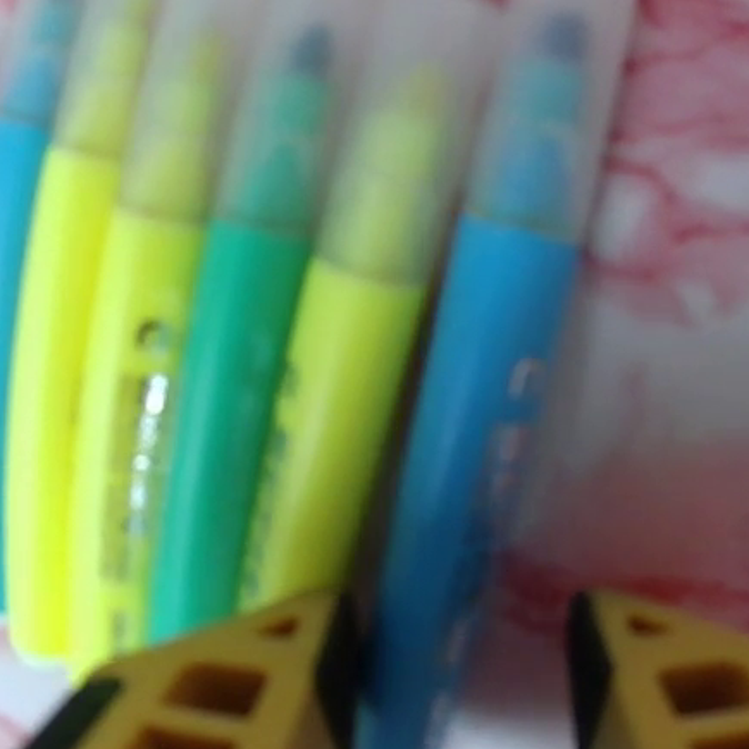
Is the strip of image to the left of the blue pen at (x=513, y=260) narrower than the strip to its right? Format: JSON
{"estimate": "no"}
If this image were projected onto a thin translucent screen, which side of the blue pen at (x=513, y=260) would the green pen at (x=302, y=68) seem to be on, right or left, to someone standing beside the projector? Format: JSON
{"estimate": "left"}
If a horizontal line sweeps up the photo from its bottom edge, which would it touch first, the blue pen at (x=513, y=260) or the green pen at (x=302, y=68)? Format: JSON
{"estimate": "the blue pen"}
